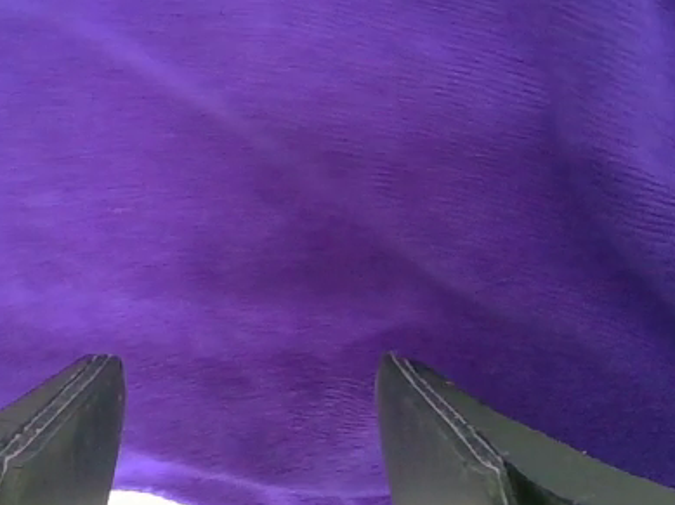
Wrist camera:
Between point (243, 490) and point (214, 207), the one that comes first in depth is point (214, 207).
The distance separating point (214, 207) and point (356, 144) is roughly 1.5 inches.
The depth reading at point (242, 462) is 7.3 inches.
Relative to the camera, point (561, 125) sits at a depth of 5.2 inches.
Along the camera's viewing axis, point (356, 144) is 5.6 inches out.
